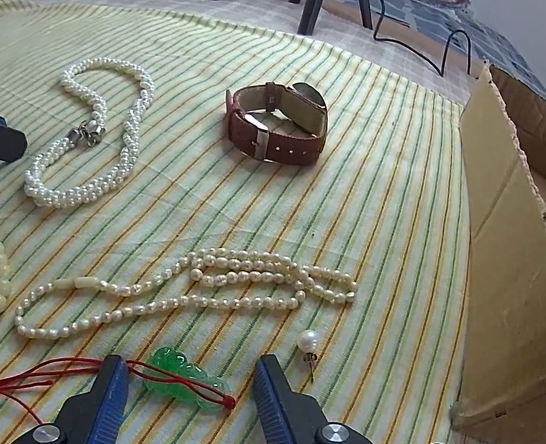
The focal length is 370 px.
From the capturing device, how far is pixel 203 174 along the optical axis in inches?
6.81

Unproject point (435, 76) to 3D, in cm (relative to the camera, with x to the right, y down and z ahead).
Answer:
(18.9, -16.4, 36.0)

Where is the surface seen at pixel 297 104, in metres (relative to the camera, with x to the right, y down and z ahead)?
(0.016, -0.069, 0.208)

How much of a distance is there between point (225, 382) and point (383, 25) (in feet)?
1.693

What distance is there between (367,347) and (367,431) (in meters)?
0.032

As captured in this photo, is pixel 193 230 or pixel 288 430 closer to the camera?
pixel 288 430

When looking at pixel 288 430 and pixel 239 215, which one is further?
pixel 239 215

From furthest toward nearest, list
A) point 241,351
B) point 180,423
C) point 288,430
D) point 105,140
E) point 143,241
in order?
point 105,140, point 143,241, point 241,351, point 180,423, point 288,430

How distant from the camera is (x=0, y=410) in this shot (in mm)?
85

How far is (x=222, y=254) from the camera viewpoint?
14.4cm

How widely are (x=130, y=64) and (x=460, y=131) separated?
26.0 cm

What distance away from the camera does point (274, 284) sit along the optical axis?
14.1cm

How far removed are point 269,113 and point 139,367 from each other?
6.54 inches

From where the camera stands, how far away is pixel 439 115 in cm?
28.1

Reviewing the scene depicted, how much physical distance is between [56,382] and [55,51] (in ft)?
0.930

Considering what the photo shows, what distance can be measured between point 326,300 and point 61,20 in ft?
1.266

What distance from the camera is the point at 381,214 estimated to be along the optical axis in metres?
0.179

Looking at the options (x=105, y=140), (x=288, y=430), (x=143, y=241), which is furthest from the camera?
(x=105, y=140)

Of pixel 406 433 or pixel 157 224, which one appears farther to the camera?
pixel 157 224

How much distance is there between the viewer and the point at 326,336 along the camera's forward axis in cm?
13.1

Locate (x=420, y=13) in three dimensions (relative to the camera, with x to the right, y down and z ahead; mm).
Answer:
(400, -527, 761)

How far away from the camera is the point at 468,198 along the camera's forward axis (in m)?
0.208

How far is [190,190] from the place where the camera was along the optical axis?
0.165 meters
